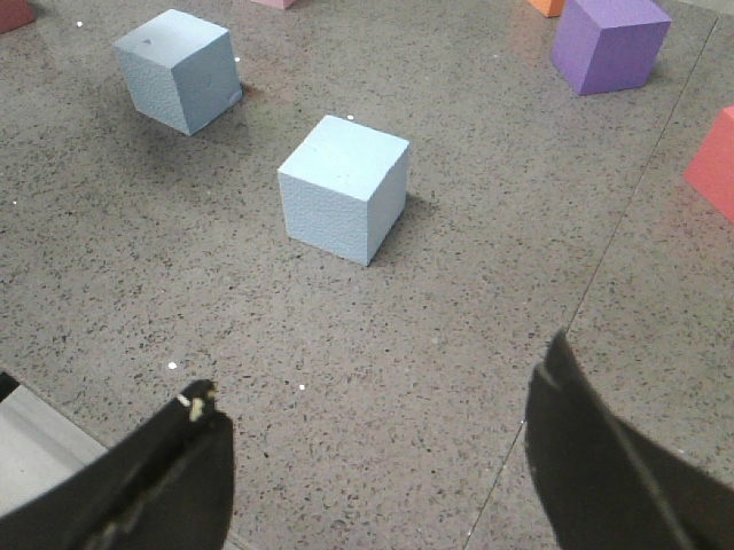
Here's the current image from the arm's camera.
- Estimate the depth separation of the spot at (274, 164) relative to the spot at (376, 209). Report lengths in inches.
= 3.5
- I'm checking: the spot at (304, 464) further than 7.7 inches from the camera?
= Yes
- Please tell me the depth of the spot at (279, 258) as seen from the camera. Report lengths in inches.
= 14.3
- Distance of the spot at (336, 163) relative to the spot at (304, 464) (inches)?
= 6.6
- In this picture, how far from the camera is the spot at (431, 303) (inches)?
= 13.4
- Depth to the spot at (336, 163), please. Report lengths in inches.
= 13.1
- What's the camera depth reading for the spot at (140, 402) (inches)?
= 11.8
